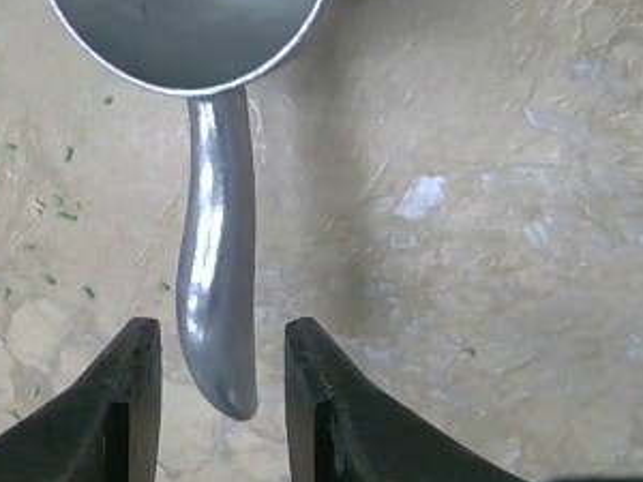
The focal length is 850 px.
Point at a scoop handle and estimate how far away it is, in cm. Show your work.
Position in the image: (221, 204)
Edge pixels: (180, 255), (253, 254)
Apparent size = sqrt((253 - 180)^2 + (255 - 254)^2) = 73 px
Physical size ≈ 1.8 cm
Distance = focal length * physical size / apparent size = 850 * 1.8 / 73 = 21.0 cm
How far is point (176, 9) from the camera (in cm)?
20.9
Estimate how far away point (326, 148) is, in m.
0.225
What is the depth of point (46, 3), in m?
0.256
